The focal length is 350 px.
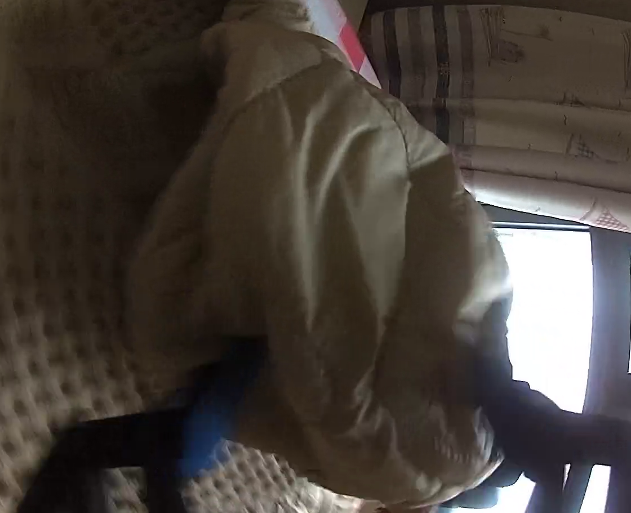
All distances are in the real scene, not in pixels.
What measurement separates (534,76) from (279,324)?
86.2 cm

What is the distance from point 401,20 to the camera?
0.68 metres

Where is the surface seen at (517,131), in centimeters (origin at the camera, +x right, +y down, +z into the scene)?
(40.0, -25.2, 58.3)

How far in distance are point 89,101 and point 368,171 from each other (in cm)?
11.4

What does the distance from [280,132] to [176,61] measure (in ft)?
0.32

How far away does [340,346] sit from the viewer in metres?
0.09

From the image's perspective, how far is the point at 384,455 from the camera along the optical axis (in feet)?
0.28

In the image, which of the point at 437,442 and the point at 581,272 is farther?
the point at 581,272

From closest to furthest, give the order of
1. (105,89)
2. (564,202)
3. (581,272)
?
(105,89), (564,202), (581,272)

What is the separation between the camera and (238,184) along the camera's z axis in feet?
0.29

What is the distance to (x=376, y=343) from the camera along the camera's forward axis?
9.4 centimetres

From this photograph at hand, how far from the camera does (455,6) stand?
64.0 centimetres

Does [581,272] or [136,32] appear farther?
[581,272]

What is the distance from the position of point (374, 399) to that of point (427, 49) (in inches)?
32.87

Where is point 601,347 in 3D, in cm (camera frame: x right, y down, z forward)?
(78.8, 26.9, 70.8)

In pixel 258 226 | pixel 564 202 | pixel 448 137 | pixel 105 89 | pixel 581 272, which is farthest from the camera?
pixel 581 272

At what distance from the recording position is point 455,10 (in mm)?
634

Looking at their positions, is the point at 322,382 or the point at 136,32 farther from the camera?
the point at 136,32

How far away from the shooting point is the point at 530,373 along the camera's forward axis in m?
0.82

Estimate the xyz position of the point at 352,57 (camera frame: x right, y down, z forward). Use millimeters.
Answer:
(34, -205, 319)

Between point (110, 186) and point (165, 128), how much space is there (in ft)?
0.13

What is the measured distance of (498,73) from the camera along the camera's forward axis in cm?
65.9
